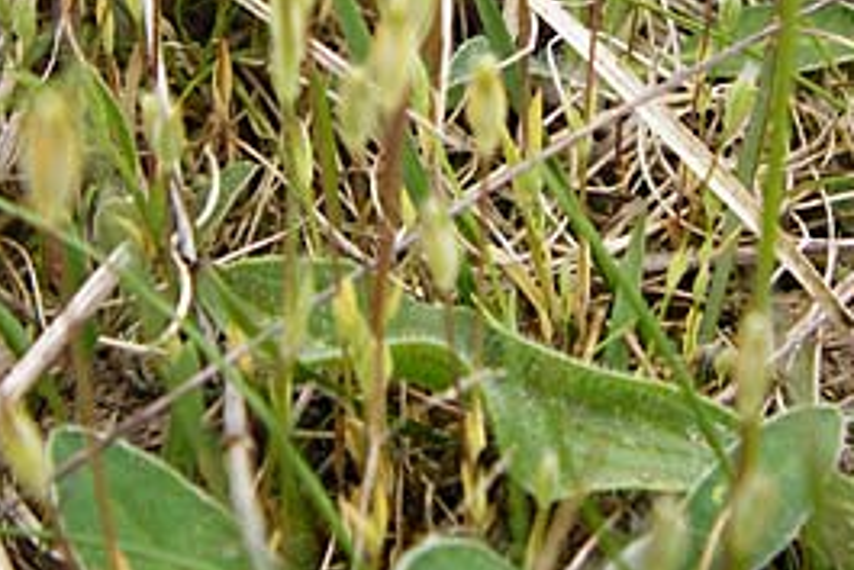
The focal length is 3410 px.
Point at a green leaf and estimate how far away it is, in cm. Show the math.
Location: (514, 388)
Edge pixels: (211, 272), (707, 465)
Size in pixels = √((707 − 211)² + (465 − 272)²) = 532 px
Physical size ≈ 2.8 cm
Distance = focal length × physical size / size in pixels = 3410 × 2.8 / 532 = 17.9 cm
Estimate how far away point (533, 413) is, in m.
0.180
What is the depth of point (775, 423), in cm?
17.4
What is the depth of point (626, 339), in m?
0.191
